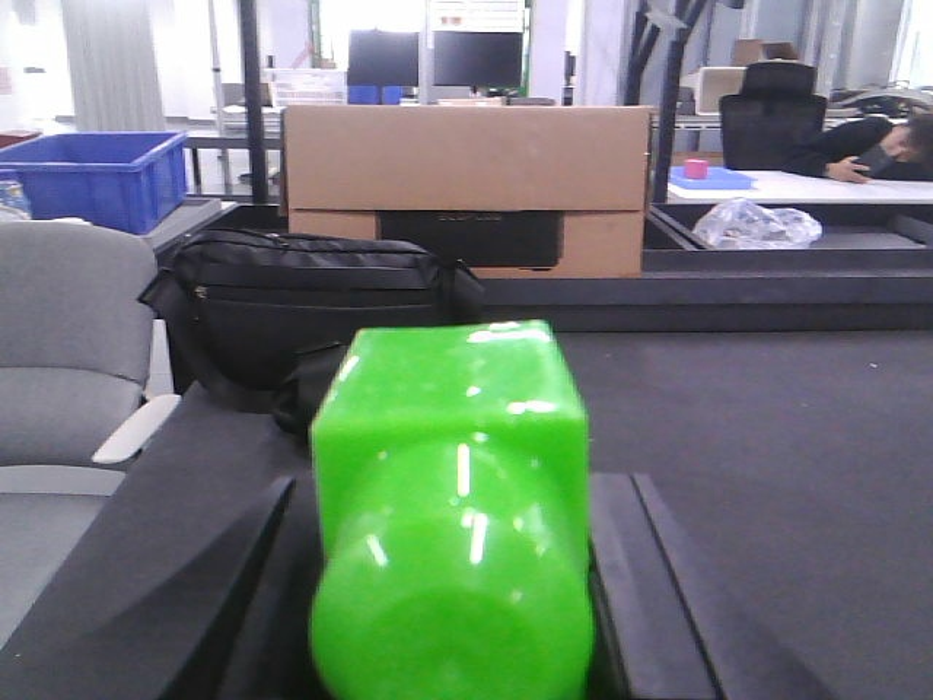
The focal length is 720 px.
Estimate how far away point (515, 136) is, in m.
0.888
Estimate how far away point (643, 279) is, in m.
0.919
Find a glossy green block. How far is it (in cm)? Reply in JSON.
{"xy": [448, 430], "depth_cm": 9.0}
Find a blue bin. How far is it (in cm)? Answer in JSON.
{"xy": [118, 181], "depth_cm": 141.6}
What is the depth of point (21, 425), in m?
1.155
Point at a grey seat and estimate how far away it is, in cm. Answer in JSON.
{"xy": [76, 328], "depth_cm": 115.4}
